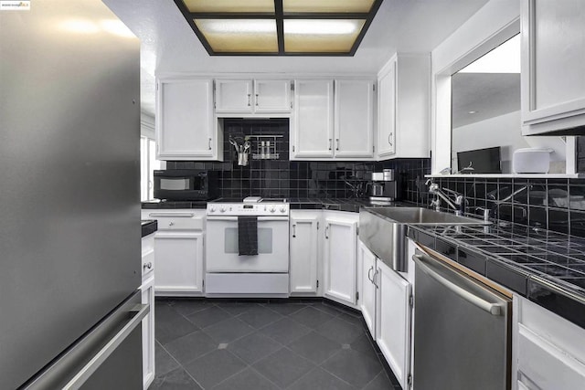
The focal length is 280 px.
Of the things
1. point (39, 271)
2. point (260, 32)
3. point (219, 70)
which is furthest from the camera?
point (219, 70)

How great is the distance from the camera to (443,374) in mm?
1021

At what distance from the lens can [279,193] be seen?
125 inches

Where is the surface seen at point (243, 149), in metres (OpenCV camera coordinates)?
(-0.53, -0.49, 3.04)

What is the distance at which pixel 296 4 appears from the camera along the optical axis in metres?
1.60

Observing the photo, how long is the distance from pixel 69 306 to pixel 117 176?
329 mm

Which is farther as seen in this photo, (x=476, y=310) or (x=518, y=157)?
(x=518, y=157)

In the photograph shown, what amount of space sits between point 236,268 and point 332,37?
2.03 meters

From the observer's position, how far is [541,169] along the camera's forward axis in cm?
137

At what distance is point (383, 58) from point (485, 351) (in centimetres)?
231

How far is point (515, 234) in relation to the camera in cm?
119

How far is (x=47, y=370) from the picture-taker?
0.52m

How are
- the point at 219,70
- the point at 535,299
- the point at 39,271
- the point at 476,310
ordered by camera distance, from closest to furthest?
the point at 39,271 < the point at 535,299 < the point at 476,310 < the point at 219,70

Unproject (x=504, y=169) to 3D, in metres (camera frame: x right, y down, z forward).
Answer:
(1.28, -0.15, 1.70)

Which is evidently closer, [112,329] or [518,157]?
[112,329]

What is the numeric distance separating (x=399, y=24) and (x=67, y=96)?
2012mm

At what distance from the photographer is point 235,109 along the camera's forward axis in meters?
2.79

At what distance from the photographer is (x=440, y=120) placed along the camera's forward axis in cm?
220

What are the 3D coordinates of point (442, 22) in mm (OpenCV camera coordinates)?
(992, -1139, 1854)

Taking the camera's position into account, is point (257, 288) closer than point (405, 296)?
No

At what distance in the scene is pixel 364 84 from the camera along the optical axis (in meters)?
2.75

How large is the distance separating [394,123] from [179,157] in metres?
2.05

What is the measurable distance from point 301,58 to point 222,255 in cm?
186
